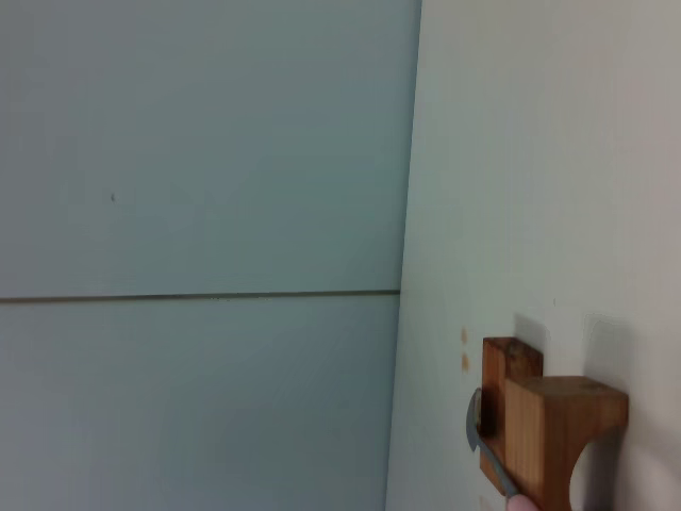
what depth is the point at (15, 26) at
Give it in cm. Estimated at 41.2 cm.
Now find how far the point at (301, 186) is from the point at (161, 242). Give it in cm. Best guess: 11.0 cm.
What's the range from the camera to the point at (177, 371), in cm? Maybe 50.0 cm.
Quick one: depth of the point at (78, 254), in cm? Maybe 46.1 cm.
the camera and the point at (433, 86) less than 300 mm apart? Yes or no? no
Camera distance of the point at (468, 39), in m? It's roughly 0.369 m from the lens.
